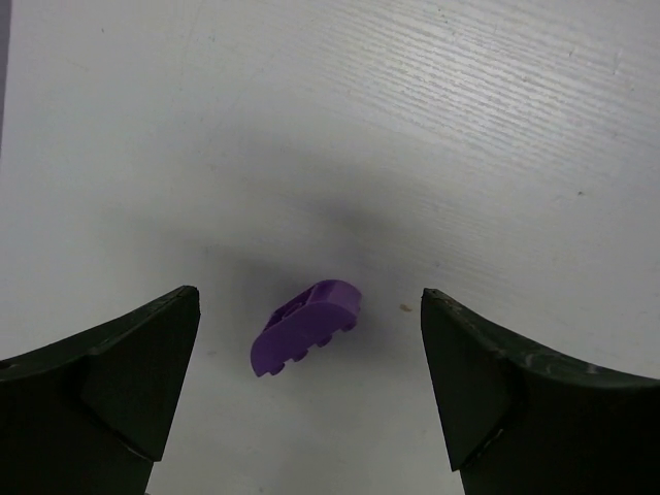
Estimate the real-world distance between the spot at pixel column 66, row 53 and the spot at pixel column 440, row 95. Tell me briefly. Around 19.6 cm, point to point.
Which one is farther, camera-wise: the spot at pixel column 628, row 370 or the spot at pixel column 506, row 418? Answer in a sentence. That would be the spot at pixel column 628, row 370.
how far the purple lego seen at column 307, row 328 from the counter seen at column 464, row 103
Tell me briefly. approx 13.0 cm
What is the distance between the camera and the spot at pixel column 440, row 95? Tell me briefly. Close to 18.9 cm.
